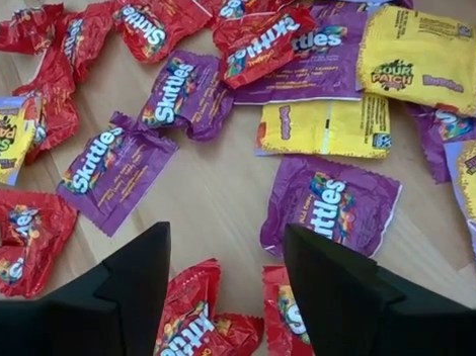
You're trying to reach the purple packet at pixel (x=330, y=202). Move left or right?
right

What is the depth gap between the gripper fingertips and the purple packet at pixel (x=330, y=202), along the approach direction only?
around 0.084m

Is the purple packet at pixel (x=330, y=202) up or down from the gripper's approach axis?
down

